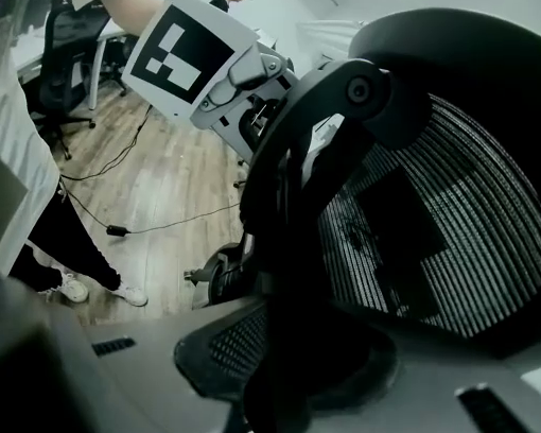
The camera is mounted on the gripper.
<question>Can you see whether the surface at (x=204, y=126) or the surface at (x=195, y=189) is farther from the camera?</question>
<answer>The surface at (x=195, y=189) is further.</answer>
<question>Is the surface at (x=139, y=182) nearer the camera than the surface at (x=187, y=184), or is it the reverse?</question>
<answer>The surface at (x=139, y=182), by the look of it.</answer>
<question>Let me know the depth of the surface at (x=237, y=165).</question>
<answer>Depth: 1.72m.</answer>
